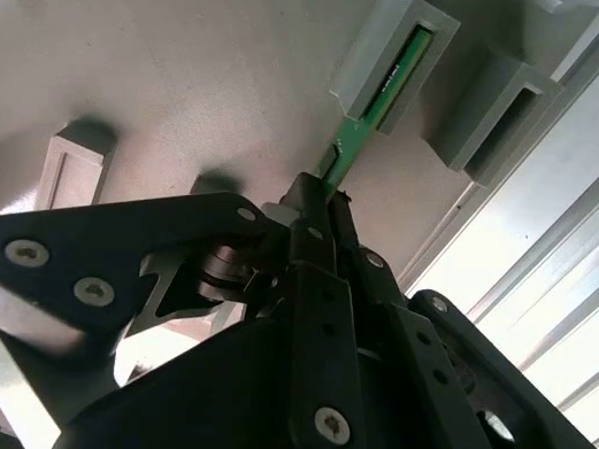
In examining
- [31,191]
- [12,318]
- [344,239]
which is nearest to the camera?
[12,318]

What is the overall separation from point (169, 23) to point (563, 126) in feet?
0.46

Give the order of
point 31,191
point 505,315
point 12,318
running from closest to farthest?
point 12,318 < point 31,191 < point 505,315

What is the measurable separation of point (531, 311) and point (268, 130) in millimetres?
144

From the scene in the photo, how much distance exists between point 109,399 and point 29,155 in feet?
0.42

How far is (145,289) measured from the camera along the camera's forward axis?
94 mm

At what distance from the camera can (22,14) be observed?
136mm

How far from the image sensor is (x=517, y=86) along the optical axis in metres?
0.13

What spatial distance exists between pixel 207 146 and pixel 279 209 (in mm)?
42

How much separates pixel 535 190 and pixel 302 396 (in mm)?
146

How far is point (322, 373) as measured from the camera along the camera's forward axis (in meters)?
0.07

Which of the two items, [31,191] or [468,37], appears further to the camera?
[31,191]

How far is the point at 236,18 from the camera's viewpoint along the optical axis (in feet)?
0.46

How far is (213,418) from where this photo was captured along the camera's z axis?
0.07 m

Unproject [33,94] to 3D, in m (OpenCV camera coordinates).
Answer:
(-0.089, -0.043, 0.148)

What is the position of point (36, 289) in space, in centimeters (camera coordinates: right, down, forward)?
(-4.0, 1.0, 6.8)

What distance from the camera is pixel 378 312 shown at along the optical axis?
10.6cm

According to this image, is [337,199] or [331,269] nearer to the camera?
[331,269]

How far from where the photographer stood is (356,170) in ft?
0.54

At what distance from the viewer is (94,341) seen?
0.07 m

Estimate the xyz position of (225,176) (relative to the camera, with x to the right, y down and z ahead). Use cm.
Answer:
(-2.7, -1.7, 16.4)

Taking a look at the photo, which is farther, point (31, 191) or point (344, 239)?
point (31, 191)

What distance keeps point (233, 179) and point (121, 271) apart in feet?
0.29
